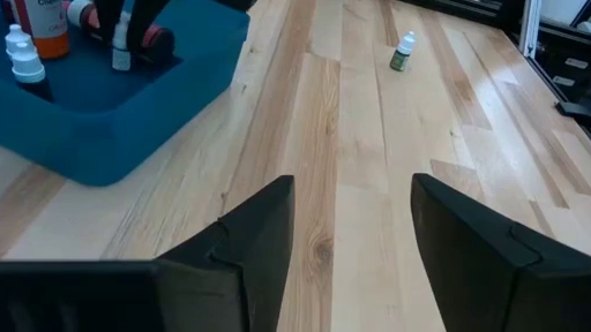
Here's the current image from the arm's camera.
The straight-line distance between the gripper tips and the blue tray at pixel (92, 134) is 16.6 centimetres.
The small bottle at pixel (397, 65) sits 46.9 centimetres from the camera.
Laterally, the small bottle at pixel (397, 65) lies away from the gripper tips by 8.2 centimetres to the right.
